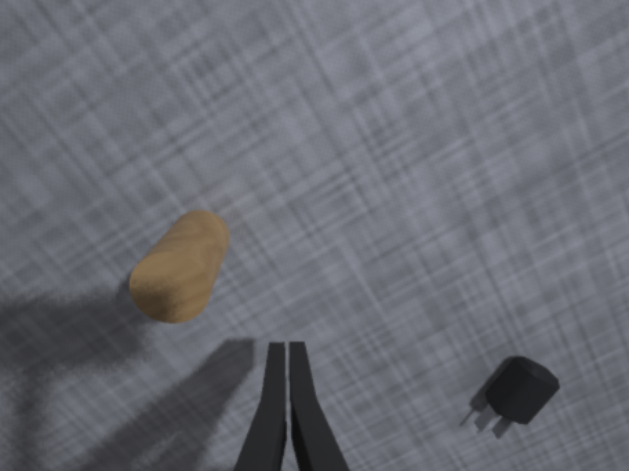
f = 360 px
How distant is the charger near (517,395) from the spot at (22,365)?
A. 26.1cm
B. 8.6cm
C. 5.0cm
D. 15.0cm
A
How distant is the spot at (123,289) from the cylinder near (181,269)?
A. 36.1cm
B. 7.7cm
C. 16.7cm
B
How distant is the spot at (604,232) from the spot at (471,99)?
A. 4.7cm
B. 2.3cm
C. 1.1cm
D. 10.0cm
D
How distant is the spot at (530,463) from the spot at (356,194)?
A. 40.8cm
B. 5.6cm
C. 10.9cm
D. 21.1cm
D
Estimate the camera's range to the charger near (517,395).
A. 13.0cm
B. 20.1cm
B
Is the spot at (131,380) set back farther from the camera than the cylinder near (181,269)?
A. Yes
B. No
A
